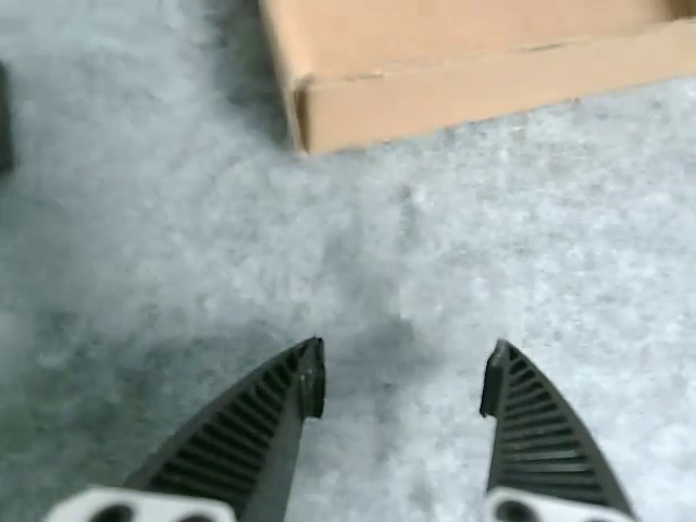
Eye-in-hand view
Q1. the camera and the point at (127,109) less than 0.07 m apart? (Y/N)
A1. N.

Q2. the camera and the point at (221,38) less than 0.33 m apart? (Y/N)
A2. Y.

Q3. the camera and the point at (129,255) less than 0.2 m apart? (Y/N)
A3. Y.

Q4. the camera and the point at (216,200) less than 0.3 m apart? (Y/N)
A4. Y.

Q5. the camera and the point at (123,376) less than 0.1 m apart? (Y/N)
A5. N.

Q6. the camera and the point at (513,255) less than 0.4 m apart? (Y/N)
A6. Y.

